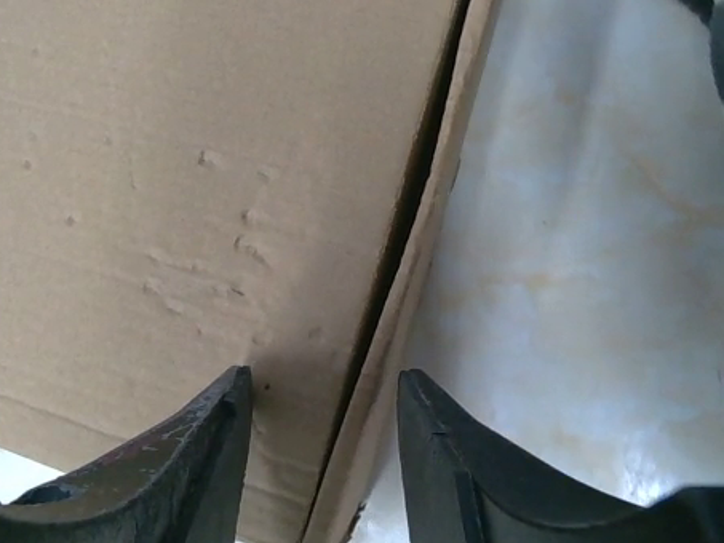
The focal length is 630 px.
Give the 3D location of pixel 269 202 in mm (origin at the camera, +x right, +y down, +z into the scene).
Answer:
(-23, -17, 156)

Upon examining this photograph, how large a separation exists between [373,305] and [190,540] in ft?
0.250

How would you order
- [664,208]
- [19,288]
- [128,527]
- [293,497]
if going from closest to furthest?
[128,527], [293,497], [19,288], [664,208]

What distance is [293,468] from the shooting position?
14.6 centimetres

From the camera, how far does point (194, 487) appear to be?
0.087m

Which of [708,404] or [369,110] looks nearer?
[369,110]

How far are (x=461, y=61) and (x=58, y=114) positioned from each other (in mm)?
109

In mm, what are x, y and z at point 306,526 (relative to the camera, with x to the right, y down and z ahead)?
(-13, 60, 145)

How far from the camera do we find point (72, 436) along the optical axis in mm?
158

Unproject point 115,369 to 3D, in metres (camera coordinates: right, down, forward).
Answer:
(-0.064, 0.025, 0.158)

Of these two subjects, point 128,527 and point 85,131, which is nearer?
point 128,527

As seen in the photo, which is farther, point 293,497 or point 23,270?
point 23,270

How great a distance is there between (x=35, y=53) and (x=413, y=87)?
0.109 m

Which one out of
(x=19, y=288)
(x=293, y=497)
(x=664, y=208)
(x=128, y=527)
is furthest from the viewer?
(x=664, y=208)

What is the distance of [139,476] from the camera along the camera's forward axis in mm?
79

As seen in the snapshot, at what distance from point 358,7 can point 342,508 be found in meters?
0.123

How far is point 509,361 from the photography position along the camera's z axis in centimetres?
19.2

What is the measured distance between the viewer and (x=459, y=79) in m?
0.152

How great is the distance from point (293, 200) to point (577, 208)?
91 millimetres

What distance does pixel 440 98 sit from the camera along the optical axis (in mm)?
152

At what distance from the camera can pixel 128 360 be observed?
158 millimetres

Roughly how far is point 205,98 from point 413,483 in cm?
10.8

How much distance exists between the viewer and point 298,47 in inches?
6.27
